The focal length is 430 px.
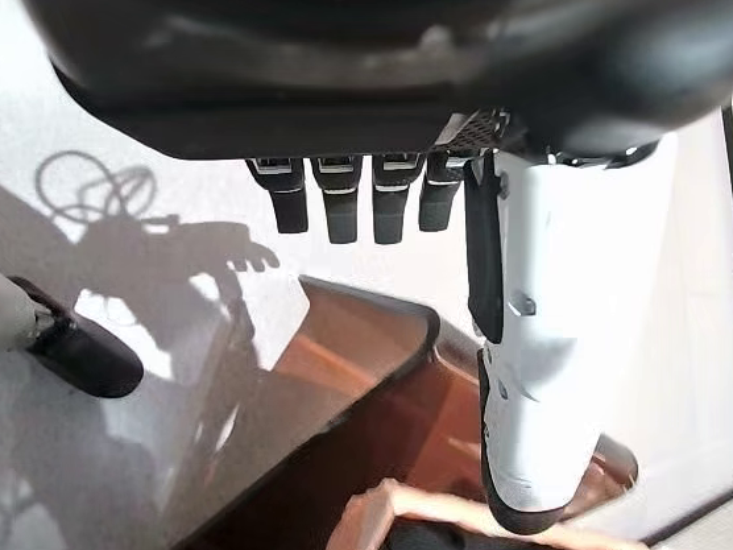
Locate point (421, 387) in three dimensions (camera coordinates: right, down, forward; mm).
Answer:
(34, 70, 265)

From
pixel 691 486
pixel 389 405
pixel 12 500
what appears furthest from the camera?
pixel 691 486

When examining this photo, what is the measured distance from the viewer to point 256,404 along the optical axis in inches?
22.66

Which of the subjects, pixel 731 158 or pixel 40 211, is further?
pixel 731 158

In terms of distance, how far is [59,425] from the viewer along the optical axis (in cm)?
47.1

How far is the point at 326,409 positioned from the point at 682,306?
1091 millimetres

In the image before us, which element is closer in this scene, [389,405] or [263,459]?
[389,405]

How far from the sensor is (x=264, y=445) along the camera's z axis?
57.8cm

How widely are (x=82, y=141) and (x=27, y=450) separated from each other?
0.349 metres

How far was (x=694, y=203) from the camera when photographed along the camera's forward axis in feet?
4.084

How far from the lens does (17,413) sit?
454 millimetres

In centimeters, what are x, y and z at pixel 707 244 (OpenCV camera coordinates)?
(101.9, -9.1, 127.3)

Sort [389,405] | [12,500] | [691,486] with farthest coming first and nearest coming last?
[691,486] > [12,500] > [389,405]

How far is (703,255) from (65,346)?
60.80 inches

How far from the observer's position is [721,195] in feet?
4.394

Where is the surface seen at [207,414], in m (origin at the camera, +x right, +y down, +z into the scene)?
(-0.204, 0.179, 0.546)

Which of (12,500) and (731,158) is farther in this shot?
(731,158)

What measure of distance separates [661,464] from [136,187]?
1.318 meters

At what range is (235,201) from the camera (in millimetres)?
576

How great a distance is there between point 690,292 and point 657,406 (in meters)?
0.356

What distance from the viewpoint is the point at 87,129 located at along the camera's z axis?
1.623 feet

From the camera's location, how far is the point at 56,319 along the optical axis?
42.6 centimetres

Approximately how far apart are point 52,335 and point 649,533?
132.0cm
